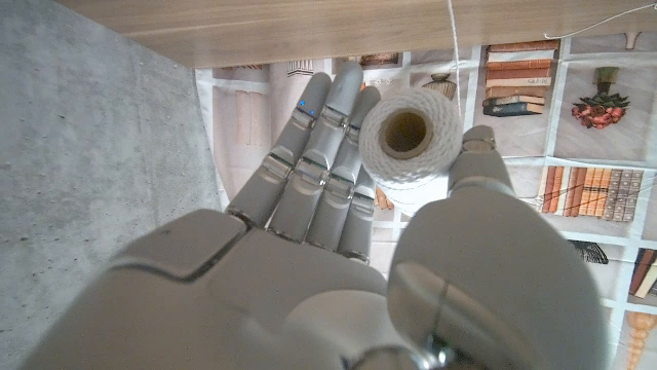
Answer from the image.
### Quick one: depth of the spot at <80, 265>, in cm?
About 36.7cm

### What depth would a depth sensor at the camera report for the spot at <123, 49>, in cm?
About 42.7cm

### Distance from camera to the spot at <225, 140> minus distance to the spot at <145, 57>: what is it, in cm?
About 17.0cm

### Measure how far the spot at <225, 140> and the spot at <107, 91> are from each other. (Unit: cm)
About 25.7cm

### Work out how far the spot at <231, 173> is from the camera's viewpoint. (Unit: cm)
About 65.5cm

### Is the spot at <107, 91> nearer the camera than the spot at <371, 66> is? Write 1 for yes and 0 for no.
1

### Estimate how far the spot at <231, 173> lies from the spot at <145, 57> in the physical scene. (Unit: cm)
About 29.3cm

